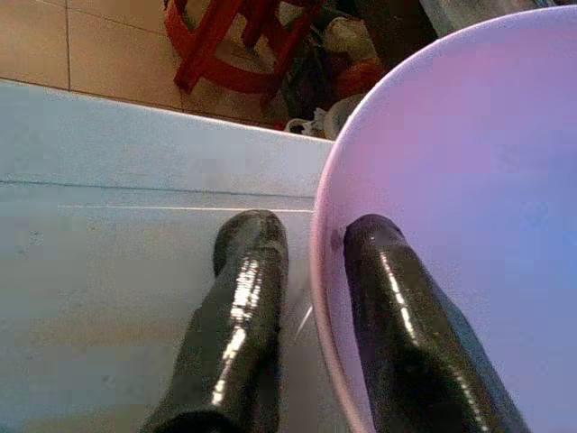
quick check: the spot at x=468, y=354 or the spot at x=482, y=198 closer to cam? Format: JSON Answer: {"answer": "spot at x=468, y=354"}
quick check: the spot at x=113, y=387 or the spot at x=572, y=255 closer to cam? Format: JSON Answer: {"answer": "spot at x=113, y=387"}
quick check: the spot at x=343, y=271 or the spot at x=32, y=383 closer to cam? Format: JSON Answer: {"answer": "spot at x=32, y=383"}
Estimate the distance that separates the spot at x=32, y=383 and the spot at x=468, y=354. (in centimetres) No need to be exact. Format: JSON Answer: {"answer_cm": 8}
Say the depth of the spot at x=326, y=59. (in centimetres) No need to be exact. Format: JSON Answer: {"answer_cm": 108}
